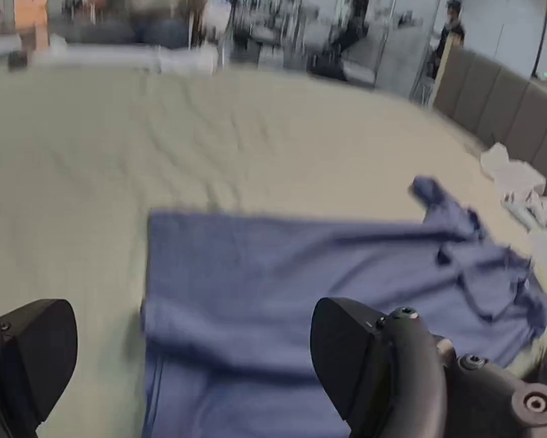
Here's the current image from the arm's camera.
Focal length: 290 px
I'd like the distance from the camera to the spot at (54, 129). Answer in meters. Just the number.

0.388

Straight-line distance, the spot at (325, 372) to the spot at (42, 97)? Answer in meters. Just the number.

0.739

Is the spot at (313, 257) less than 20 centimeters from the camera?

Nope

